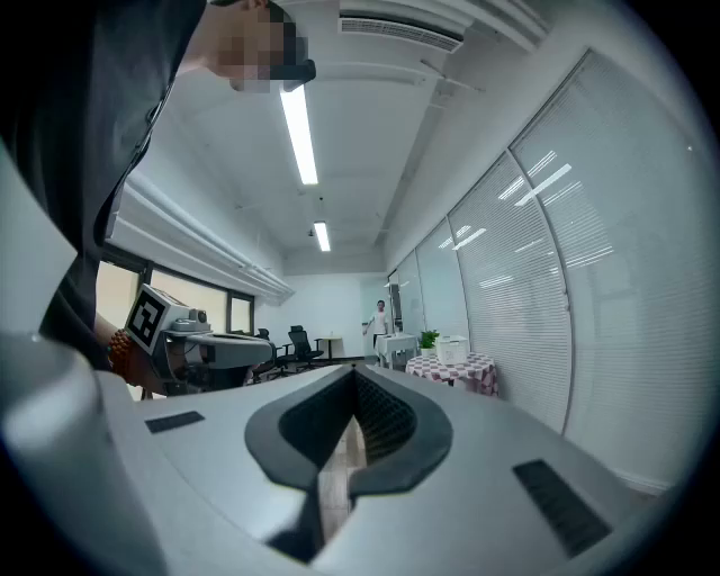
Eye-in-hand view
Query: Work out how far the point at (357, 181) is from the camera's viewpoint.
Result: 2.7 m
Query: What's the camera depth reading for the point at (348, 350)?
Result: 4.6 m
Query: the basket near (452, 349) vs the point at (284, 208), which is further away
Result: the point at (284, 208)
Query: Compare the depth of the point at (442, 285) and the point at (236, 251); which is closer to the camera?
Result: the point at (236, 251)
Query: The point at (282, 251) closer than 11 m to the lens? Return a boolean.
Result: true
